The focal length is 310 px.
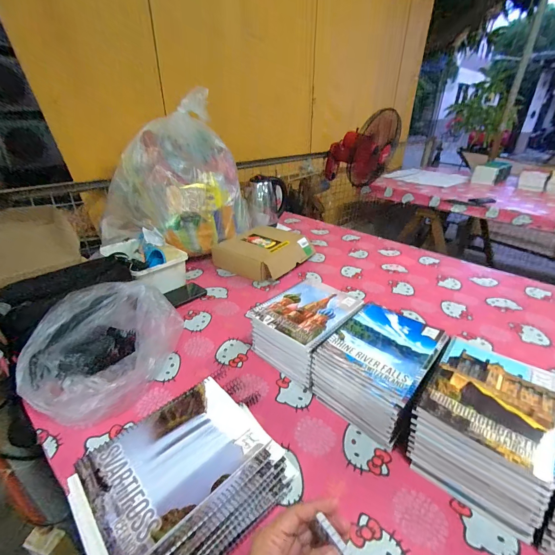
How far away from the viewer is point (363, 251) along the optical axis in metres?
1.143

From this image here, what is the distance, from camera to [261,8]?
1501mm

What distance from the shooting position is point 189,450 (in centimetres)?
39.1

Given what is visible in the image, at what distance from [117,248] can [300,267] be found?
1.918 feet

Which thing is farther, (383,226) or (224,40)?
(383,226)

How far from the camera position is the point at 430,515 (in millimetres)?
408

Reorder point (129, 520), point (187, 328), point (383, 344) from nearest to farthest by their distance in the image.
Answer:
1. point (129, 520)
2. point (383, 344)
3. point (187, 328)

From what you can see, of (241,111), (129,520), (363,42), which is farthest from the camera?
(363,42)

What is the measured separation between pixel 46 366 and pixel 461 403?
0.696 m

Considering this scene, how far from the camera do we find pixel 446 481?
434 millimetres

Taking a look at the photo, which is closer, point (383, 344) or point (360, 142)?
point (383, 344)

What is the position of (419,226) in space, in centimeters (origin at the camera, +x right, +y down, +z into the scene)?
(94.9, -34.4, 204.7)

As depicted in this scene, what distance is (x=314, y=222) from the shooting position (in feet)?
4.622

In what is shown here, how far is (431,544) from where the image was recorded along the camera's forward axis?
0.380m

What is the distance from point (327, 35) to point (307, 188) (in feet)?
2.999

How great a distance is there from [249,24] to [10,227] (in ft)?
4.693

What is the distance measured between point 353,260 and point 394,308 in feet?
0.983

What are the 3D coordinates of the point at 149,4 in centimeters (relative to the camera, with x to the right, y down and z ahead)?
(-45.9, -97.5, 109.1)

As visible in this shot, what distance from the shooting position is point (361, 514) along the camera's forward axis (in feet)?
1.338

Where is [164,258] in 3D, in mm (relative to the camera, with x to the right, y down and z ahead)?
(-314, -53, 847)

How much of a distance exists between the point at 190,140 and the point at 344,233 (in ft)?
2.326

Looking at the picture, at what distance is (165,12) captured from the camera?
45.72 inches
